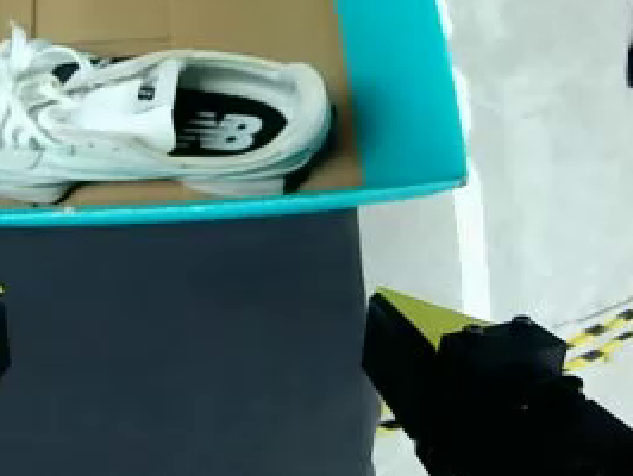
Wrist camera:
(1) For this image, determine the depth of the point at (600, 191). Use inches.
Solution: 57.2
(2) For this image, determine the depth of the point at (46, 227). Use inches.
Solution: 13.4
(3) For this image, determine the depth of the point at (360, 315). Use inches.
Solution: 16.1
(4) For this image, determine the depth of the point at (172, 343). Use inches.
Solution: 14.5
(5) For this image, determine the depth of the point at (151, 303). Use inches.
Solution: 14.3
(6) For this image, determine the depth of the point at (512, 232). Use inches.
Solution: 53.4
